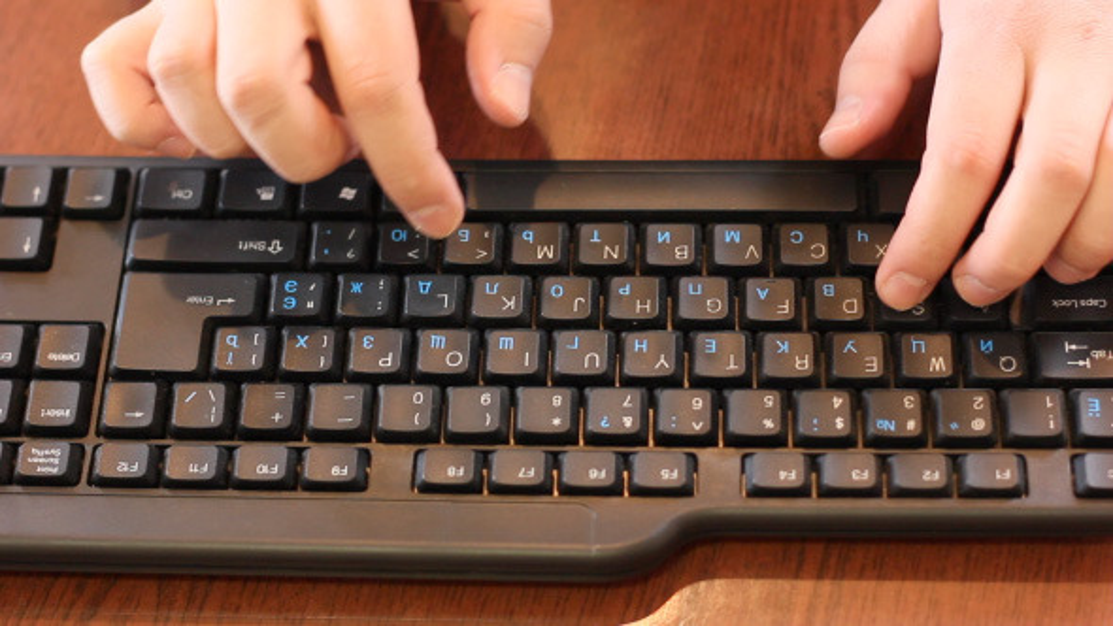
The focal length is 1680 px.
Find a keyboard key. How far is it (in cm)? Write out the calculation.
Location: (178, 319)
Edges: (114, 351), (261, 278)
Apparent size = √((261 - 114)² + (351 - 278)²) = 164 px
Real size ≈ 4.6 cm
Distance from the camera = focal length · real size / apparent size = 1680 · 4.6 / 164 = 47.1 cm
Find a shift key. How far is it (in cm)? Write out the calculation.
Location: (215, 244)
Edges: (129, 246), (302, 244)
Apparent size = √((302 - 129)² + (246 - 244)²) = 173 px
Real size ≈ 5.0 cm
Distance from the camera = focal length · real size / apparent size = 1680 · 5.0 / 173 = 48.6 cm
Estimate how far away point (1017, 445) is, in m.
0.449
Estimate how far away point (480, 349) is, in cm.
46.5
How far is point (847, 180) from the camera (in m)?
0.478
